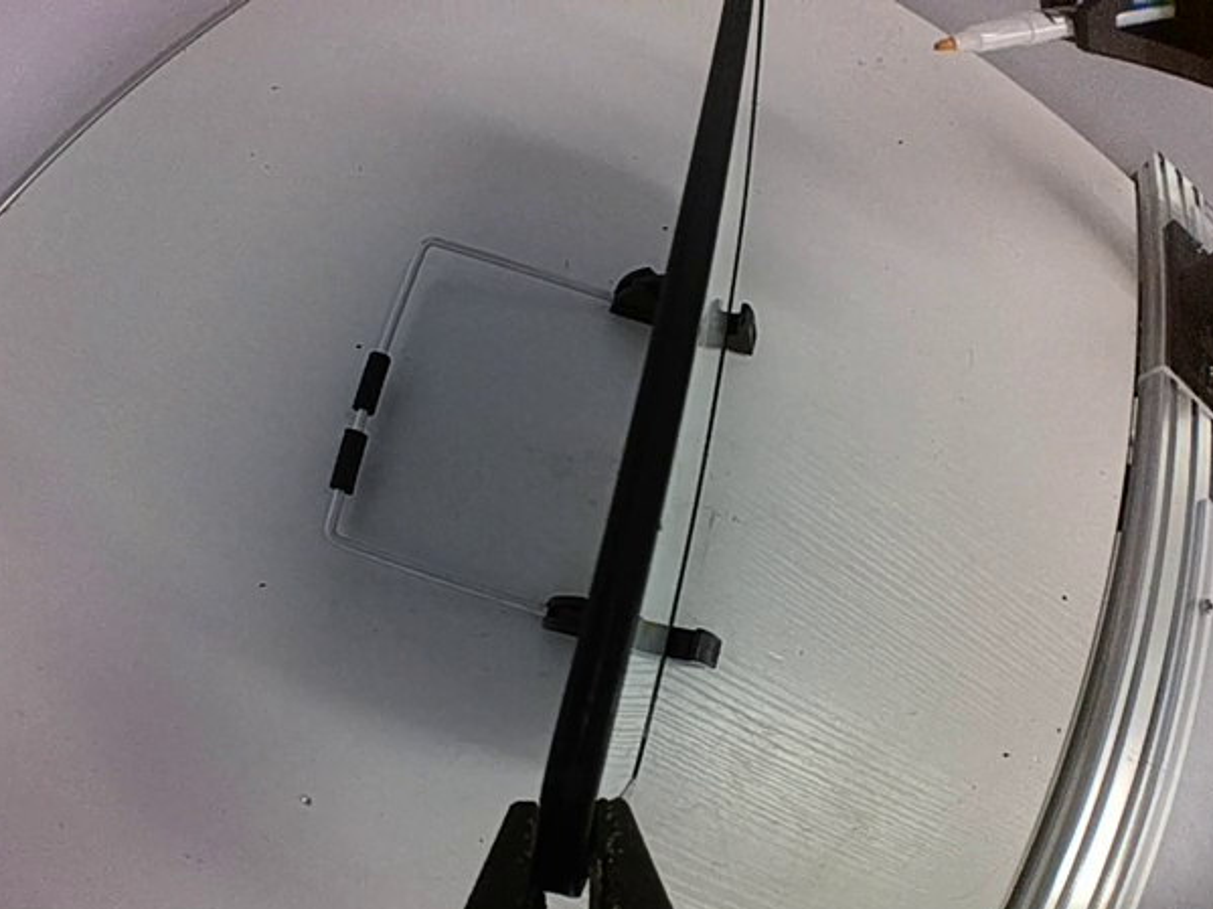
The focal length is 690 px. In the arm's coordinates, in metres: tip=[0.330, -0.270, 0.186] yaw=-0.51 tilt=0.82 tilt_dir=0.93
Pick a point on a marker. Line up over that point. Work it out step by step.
Marker: at (1029, 29)
Going straight down, the gripper lands at: (575, 822)
Gap right in the image ≈ 0.128 m
Gap up in the image ≈ 0.184 m
Image right, in the arm's axes = (cos(yaw), sin(yaw)) = (cos(-0.51), sin(-0.51)) = (0.873, -0.488)
Image up, in the arm's axes = (-sin(yaw), cos(yaw)) = (0.488, 0.873)
Move = gap right × image right + gap up × image up = 0.128 × (0.873, -0.488) + 0.184 × (0.488, 0.873) = (0.202, 0.098) m
New position = tip + move = (0.330, -0.270) + (0.202, 0.098) = (0.532, -0.172) m
Distance to move = √(0.202² + 0.098²) = 0.225 m
Already lined up (within 0.02 m)? 0.225 ≥ 0.02, so no
